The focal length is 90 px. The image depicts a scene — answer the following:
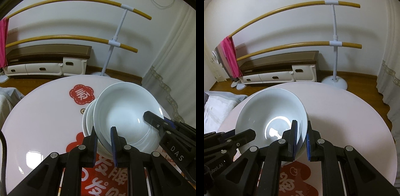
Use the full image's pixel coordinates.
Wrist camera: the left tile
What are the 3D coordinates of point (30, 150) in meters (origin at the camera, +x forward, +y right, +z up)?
(0.151, -0.159, -0.116)

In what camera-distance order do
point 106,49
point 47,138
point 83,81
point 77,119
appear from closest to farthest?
point 47,138 → point 77,119 → point 83,81 → point 106,49

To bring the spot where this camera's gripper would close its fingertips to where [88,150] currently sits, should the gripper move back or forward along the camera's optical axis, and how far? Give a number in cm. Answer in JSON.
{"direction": "back", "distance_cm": 5.0}

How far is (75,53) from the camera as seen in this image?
3.225 ft

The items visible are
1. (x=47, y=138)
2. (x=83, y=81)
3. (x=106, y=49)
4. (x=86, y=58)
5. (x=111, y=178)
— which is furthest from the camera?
(x=106, y=49)

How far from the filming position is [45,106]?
0.230m

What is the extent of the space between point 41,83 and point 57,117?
1.169m

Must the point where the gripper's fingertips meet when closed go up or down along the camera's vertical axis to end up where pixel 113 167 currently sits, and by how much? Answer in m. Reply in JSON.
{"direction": "down", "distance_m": 0.111}

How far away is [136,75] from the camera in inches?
63.68

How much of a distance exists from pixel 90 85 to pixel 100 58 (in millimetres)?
1210

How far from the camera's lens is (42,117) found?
20.9cm

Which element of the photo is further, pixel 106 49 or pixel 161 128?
pixel 106 49

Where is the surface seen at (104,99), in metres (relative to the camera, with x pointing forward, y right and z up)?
(0.141, 0.010, -0.002)

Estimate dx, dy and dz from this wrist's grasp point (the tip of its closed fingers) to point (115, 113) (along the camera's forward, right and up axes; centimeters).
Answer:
(3.1, 2.3, 1.7)

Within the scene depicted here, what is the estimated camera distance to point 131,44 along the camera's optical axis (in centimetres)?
116.1

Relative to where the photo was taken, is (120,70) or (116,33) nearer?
(116,33)

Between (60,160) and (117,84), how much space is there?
0.425 feet

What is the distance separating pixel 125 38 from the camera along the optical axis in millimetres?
1111

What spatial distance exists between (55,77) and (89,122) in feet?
4.007

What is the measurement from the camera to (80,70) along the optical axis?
114.4cm

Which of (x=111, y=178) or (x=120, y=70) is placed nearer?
(x=111, y=178)

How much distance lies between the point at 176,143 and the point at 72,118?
220mm

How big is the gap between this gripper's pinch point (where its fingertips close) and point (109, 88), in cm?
6.2

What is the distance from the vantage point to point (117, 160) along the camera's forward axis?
66 millimetres

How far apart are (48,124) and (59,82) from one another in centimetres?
14.9

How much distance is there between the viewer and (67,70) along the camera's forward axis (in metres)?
1.123

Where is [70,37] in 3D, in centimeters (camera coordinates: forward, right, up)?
(80.5, -29.8, 63.2)
